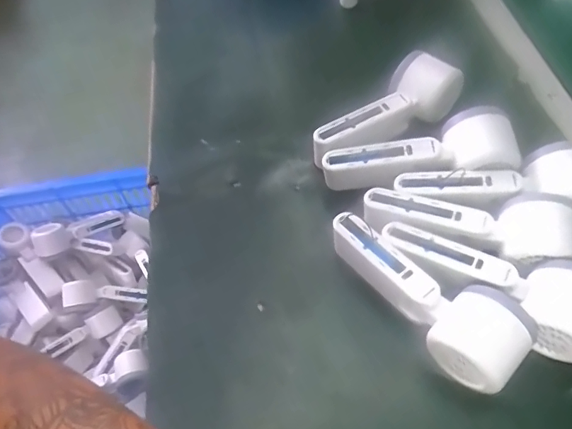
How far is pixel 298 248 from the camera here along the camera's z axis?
0.417 meters

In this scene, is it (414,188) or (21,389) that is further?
(414,188)

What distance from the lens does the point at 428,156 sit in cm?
41.7

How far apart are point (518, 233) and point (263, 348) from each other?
214mm

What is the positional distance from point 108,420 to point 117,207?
654 millimetres

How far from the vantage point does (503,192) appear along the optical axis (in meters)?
0.397

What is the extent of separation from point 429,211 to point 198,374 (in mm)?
222

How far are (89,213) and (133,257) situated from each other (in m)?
0.123

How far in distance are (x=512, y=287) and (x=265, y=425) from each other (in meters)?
0.204

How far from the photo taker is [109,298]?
84.4 centimetres

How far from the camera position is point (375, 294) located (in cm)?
38.8

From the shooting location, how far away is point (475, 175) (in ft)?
1.311

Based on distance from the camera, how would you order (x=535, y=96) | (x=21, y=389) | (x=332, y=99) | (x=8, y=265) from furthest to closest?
(x=8, y=265) > (x=332, y=99) > (x=535, y=96) > (x=21, y=389)

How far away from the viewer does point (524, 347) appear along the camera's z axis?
0.335m

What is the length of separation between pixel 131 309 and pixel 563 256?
72.5 cm

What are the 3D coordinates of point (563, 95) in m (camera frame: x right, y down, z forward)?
(0.288, -0.123, 0.506)

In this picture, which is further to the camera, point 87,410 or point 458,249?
point 458,249

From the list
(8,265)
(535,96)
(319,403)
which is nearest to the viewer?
(319,403)

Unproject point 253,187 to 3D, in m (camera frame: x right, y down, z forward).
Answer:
(-0.030, -0.026, 0.459)

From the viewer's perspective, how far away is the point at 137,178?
835 millimetres

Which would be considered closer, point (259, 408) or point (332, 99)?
point (259, 408)

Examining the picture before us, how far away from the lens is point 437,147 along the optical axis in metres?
0.416

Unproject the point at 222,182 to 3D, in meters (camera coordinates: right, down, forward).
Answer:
(-0.059, -0.030, 0.456)
